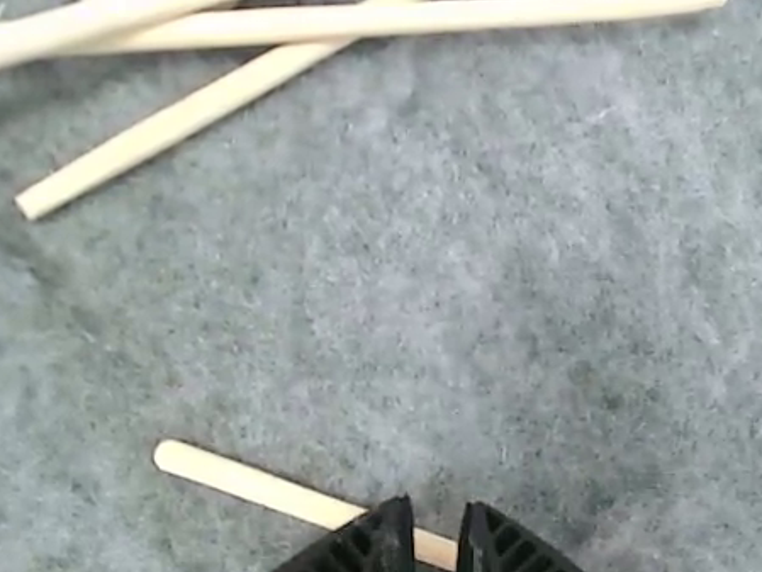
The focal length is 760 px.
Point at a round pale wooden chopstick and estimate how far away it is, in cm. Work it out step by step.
Location: (275, 68)
Edges: (21, 209), (317, 43)
Apparent span = √((317 - 21)² + (209 - 43)²) = 339 px
True span ≈ 6.4 cm
Depth = focal length · true span / apparent span = 760 · 6.4 / 339 = 14.3 cm
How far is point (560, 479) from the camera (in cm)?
16.3
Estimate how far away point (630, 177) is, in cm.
18.2
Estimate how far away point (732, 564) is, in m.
0.177
